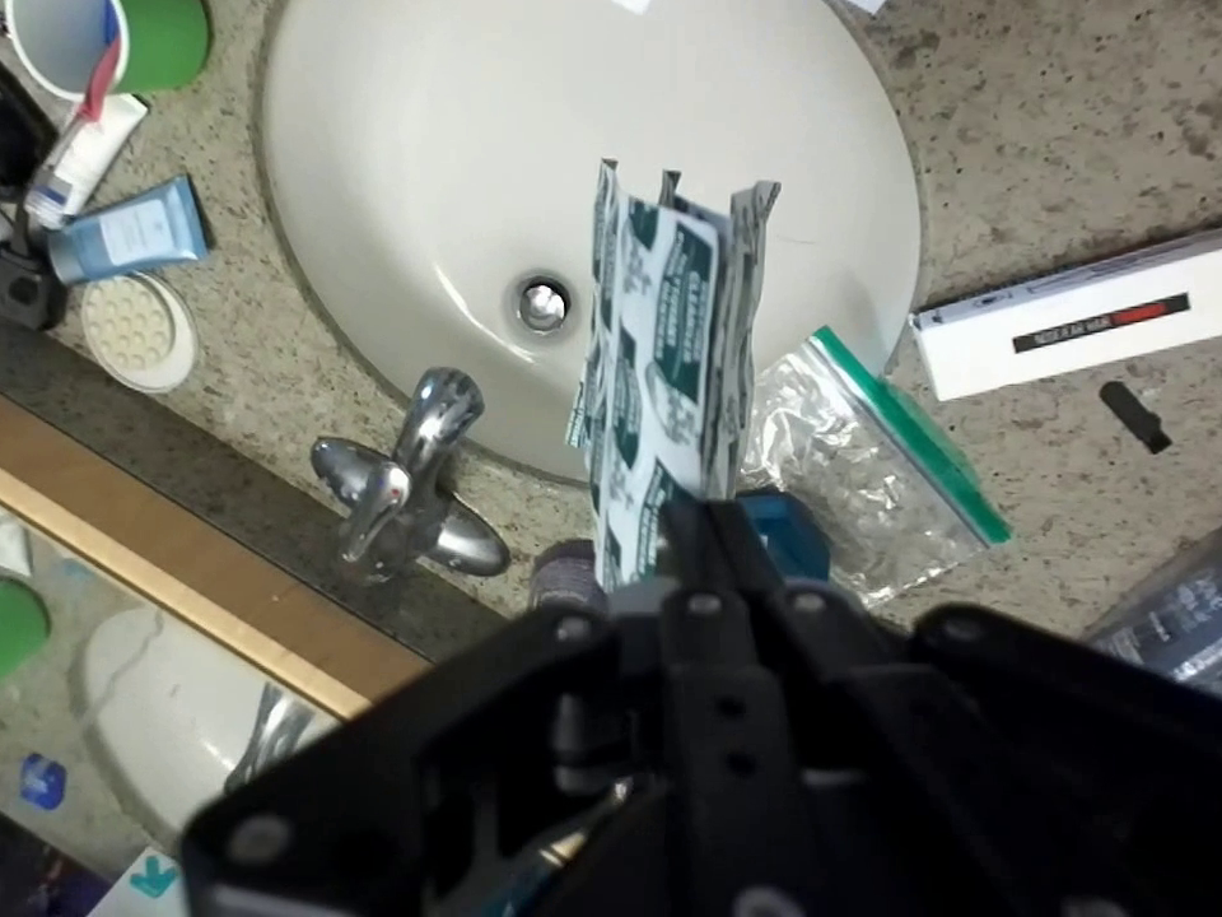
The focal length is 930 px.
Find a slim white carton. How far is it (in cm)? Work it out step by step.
Location: (1101, 312)
Edge pixels: (1092, 263), (1117, 362)
Span in the image = sqrt((1117 - 1092)^2 + (362 - 263)^2) = 102 px
Real span ≈ 5.0 cm
Distance from the camera = focal length * real span / span in the image = 930 * 5.0 / 102 = 45.6 cm
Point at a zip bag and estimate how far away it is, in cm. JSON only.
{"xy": [840, 470], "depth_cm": 56.4}
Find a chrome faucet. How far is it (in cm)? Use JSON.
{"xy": [409, 489], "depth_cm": 53.8}
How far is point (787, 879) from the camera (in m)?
0.072
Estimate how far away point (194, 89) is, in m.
0.583
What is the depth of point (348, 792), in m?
0.091
